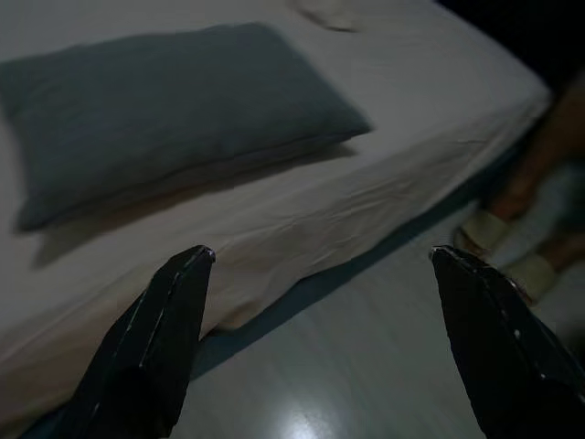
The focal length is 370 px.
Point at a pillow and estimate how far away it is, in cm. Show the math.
Location: (164, 100)
Edges: (19, 146), (311, 65)
Apparent size = sqrt((311 - 19)^2 + (146 - 65)^2) = 303 px
Physical size ≈ 38.5 cm
Depth = focal length * physical size / apparent size = 370 * 38.5 / 303 = 47.0 cm
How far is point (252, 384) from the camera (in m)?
0.816
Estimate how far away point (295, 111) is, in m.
0.479
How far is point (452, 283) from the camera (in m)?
0.098
